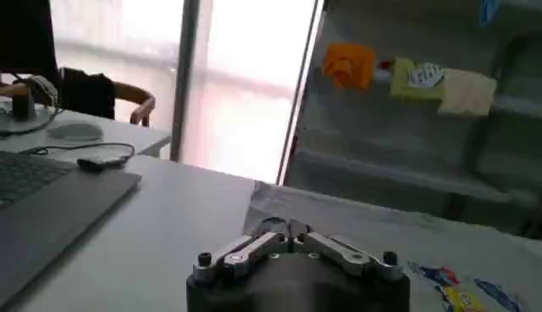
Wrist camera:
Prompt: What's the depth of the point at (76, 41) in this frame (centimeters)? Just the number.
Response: 166

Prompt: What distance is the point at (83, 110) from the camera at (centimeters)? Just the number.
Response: 143

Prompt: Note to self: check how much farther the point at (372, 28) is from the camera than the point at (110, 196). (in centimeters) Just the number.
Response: 92

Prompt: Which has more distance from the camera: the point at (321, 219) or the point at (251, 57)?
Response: point at (251, 57)

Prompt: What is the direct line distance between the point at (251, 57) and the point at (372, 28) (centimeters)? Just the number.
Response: 64

